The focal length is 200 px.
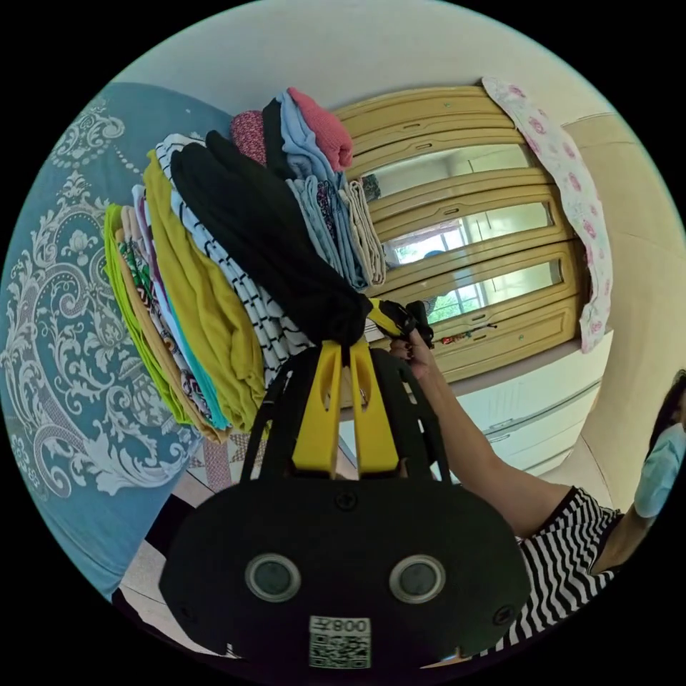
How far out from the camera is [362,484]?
5.0 centimetres

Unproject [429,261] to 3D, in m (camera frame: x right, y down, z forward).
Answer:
(0.545, -0.556, 1.166)

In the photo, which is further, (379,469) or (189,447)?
(189,447)

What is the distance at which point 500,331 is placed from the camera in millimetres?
1338

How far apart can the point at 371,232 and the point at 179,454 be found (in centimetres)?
79.7

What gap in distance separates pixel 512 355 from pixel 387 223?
1.549 metres

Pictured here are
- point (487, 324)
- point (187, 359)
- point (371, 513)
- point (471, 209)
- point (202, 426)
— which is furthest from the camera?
point (487, 324)

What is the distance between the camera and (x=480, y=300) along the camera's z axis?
122.7 centimetres

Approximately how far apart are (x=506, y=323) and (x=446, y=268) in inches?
28.14

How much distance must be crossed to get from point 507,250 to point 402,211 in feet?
2.451

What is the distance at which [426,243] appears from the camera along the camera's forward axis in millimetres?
1132

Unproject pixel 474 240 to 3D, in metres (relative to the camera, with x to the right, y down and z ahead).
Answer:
(0.851, -0.702, 1.038)

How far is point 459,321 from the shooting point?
140.1cm

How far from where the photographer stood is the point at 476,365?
1.596 meters

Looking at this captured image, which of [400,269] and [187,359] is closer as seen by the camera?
[187,359]

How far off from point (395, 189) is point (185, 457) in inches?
60.54

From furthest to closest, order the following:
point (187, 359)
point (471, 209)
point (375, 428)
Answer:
point (471, 209) > point (187, 359) > point (375, 428)

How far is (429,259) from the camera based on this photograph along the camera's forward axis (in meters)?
1.159

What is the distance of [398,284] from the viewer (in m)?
1.271

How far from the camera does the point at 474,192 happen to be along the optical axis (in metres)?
0.849

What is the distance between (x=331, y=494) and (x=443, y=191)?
4.746 ft

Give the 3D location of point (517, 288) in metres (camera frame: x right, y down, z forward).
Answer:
(1.244, -0.427, 1.082)

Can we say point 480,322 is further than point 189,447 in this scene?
Yes
